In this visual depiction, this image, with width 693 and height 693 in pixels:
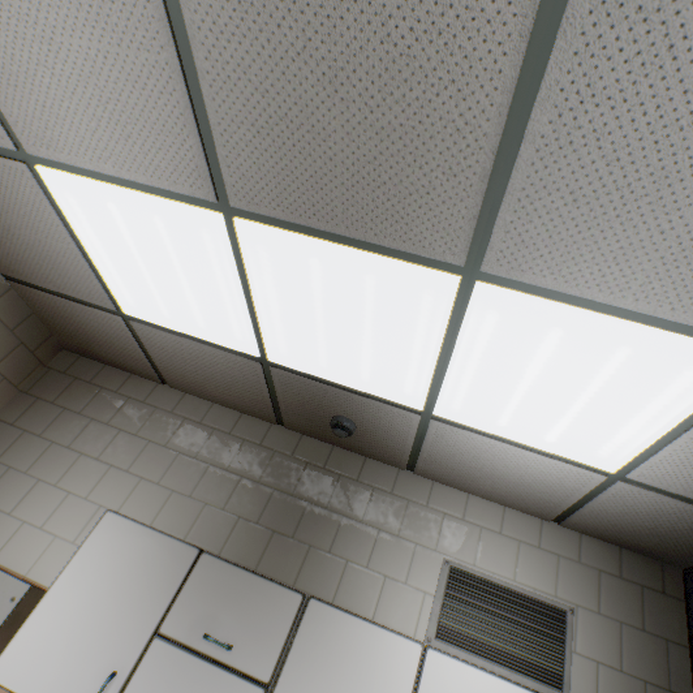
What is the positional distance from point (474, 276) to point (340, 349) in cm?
83

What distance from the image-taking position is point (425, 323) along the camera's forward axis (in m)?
1.76

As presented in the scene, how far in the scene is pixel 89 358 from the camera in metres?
3.53

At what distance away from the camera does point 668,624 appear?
2273mm

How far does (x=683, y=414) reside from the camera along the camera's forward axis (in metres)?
1.58

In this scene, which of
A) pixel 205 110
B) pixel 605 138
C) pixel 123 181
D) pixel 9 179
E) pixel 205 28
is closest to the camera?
pixel 605 138

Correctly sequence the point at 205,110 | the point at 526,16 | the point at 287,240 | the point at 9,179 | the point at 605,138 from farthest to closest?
the point at 9,179 > the point at 287,240 > the point at 205,110 > the point at 605,138 > the point at 526,16

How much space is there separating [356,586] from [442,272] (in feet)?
6.40

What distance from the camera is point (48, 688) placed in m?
1.82

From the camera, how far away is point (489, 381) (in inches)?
73.6

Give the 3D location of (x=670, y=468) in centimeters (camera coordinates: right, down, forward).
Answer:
(150, 56, 183)

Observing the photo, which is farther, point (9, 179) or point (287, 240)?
point (9, 179)

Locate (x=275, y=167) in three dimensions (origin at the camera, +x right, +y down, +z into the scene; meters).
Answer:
(-0.24, -0.62, 1.49)

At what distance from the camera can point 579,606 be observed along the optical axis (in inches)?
92.2

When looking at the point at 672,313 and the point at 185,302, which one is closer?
the point at 672,313

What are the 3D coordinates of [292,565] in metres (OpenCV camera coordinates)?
(-0.33, 1.35, 2.51)

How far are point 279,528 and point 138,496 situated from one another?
0.97 metres

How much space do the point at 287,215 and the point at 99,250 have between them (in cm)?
126

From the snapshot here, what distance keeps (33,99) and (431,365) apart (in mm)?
1908

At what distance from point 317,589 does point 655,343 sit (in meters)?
2.18

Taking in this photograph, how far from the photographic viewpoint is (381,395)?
7.53ft

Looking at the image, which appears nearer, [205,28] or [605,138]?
[605,138]

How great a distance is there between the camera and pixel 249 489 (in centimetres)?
282
